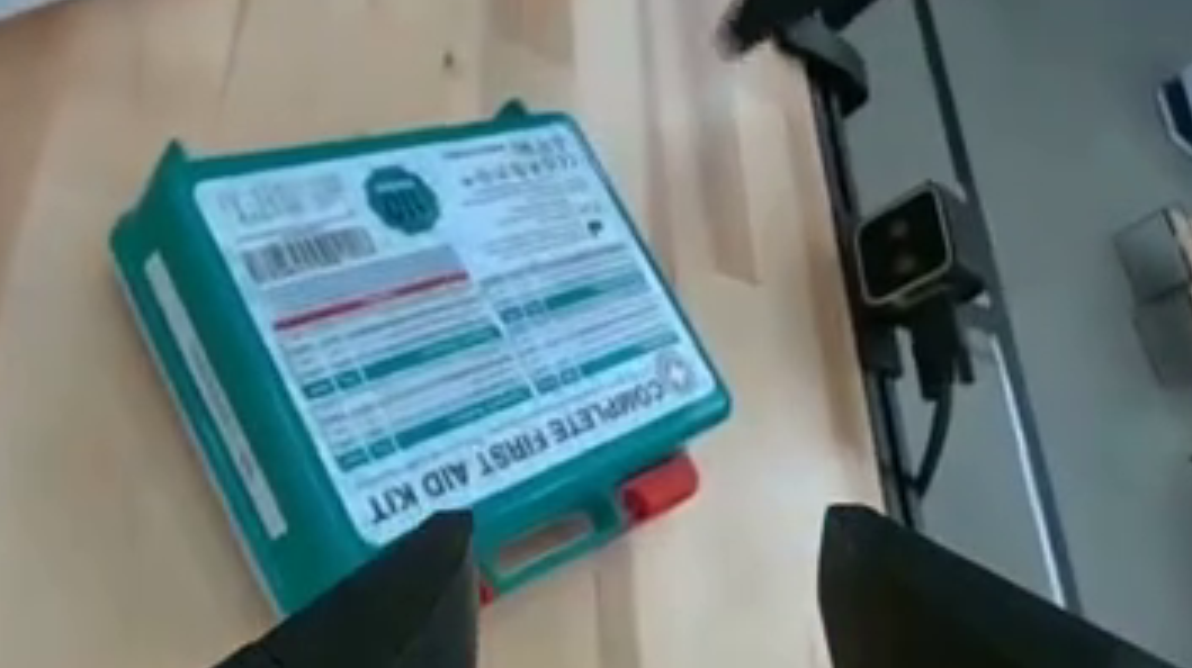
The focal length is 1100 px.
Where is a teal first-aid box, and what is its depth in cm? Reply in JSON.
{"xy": [413, 325], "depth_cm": 27.8}
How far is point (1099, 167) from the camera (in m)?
3.077
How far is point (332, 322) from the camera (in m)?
0.265
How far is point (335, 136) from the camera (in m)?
0.359
